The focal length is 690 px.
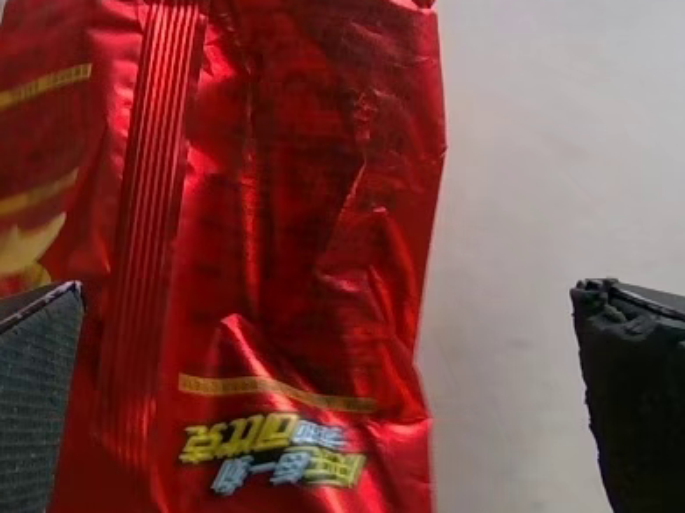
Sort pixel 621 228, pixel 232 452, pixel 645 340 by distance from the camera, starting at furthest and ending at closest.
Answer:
pixel 621 228 > pixel 232 452 > pixel 645 340

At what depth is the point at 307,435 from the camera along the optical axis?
0.121 m

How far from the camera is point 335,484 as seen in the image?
11.6 centimetres

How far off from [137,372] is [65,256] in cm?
2.6

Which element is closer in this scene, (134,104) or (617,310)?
(617,310)

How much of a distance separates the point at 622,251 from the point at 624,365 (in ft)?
0.258

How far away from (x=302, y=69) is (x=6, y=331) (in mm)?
92

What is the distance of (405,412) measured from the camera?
0.130 m

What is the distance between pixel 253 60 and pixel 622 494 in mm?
106

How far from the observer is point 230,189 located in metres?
0.135

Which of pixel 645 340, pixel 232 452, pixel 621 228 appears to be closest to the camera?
pixel 645 340

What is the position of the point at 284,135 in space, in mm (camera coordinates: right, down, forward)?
(-12, -25, 141)

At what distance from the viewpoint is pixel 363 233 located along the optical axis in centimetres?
14.0

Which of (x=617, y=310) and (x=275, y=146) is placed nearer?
(x=617, y=310)

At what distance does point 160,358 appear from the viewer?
0.123m

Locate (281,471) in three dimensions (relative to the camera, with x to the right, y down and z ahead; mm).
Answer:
(-10, 36, 116)

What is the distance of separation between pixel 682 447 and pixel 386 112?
89mm

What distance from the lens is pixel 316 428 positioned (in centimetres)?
12.3

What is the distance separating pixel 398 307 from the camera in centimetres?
13.8

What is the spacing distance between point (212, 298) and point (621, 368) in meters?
0.073

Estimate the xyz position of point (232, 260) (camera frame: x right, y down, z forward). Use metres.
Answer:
(-0.022, 0.001, 0.134)

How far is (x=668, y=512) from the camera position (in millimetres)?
79
